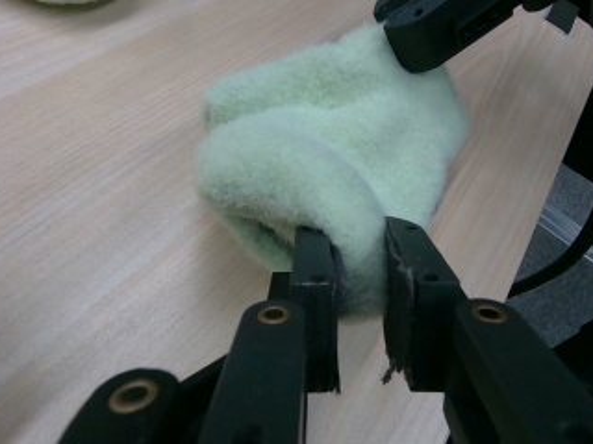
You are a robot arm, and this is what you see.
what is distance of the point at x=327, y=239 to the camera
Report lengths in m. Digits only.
0.083
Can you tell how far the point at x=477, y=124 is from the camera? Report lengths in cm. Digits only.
20.6
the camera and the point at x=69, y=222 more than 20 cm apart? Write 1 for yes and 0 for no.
0
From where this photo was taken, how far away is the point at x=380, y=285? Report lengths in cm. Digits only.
8.7
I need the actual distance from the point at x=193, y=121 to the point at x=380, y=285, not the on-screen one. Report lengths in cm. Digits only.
11.1
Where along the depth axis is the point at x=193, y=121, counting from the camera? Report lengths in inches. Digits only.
6.4
